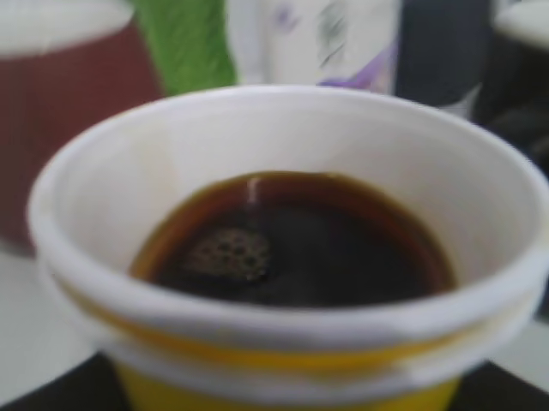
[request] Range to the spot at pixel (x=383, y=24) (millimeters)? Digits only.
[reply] 161
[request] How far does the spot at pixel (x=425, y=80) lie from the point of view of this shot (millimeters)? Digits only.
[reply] 265
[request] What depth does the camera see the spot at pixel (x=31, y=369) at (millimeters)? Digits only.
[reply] 131
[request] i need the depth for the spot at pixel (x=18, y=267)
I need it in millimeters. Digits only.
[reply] 170
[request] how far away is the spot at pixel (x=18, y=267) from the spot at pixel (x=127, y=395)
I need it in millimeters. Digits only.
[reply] 133
